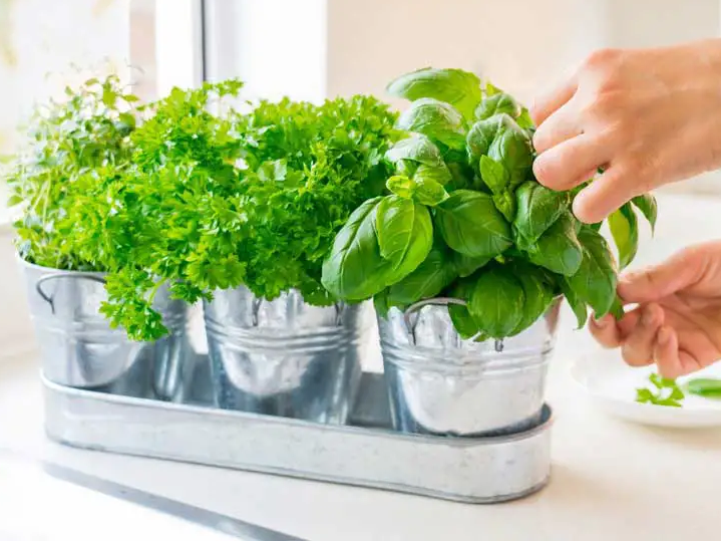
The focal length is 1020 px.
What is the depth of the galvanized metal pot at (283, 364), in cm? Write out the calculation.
Endpoints: (208, 355), (359, 355)
Physical span ≈ 12.2 cm
Apparent span = 359 − 208 = 151 px
Depth = focal length × physical span / apparent span = 1020 × 12.2 / 151 = 82.4 cm
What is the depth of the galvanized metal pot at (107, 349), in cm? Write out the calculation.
Endpoints: (30, 318), (190, 346)
Physical span ≈ 13.6 cm
Apparent span = √((190 − 30)² + (346 − 318)²) = 162 px
Depth = focal length × physical span / apparent span = 1020 × 13.6 / 162 = 85.6 cm
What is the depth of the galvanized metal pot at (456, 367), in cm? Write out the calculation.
Endpoints: (379, 347), (554, 347)
Physical span ≈ 13.1 cm
Apparent span = 554 − 379 = 175 px
Depth = focal length × physical span / apparent span = 1020 × 13.1 / 175 = 76.4 cm
